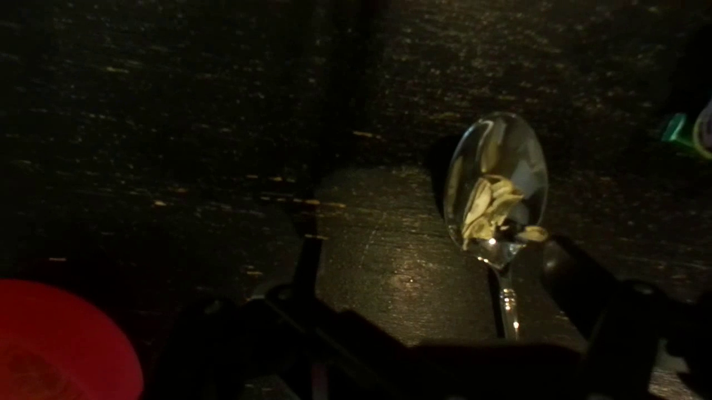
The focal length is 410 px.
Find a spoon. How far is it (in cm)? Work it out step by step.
Location: (498, 176)
Opposite edges: (446, 224), (538, 226)
Size in the image = √((538 − 446)² + (226 − 224)²) = 92 px
True size ≈ 3.4 cm
Depth = focal length × true size / size in the image = 410 × 3.4 / 92 = 15.2 cm
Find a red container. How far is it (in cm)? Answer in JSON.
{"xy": [68, 354], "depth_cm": 14.7}
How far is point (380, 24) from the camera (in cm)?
15.4
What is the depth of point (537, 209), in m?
0.152
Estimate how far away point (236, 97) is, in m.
0.160
